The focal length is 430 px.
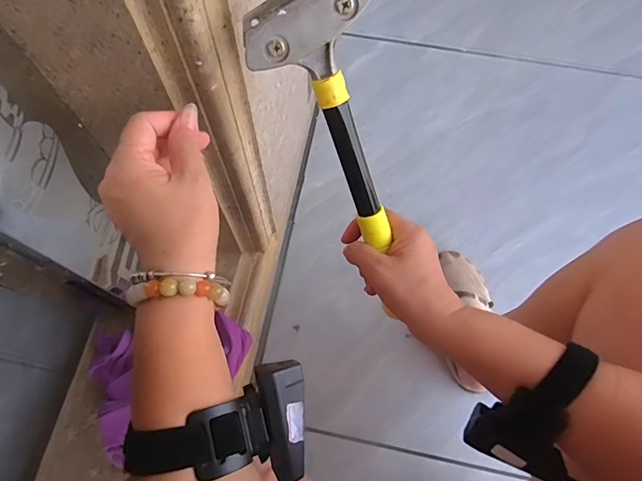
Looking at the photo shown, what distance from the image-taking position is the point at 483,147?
33.62 inches

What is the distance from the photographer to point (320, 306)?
767 mm

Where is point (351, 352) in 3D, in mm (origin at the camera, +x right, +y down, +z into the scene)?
(52, 193, 754)

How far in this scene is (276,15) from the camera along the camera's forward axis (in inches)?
10.88

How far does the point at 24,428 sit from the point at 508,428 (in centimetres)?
71.0

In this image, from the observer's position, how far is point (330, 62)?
0.290 meters

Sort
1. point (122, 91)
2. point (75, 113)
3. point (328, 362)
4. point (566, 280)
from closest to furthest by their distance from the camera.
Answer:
point (122, 91) < point (75, 113) < point (566, 280) < point (328, 362)

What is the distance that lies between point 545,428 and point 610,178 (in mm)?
683

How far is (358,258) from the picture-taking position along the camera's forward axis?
1.167 feet

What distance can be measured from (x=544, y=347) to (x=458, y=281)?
41.8 centimetres

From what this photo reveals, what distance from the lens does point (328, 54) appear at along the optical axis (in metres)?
0.291

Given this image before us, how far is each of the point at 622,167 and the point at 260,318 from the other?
740 mm

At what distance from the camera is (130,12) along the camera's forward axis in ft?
0.835

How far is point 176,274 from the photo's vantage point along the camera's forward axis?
0.249 meters

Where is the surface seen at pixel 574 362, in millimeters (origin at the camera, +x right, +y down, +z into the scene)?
(182, 88, 322)

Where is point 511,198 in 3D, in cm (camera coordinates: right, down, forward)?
(35.4, -7.8, 82.4)

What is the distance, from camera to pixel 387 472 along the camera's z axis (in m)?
0.638

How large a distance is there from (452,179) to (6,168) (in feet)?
2.429

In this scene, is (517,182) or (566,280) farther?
(517,182)

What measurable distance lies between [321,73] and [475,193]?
2.048 ft

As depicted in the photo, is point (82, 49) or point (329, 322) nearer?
point (82, 49)

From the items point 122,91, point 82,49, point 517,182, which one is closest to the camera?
point 82,49

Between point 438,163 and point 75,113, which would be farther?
point 438,163
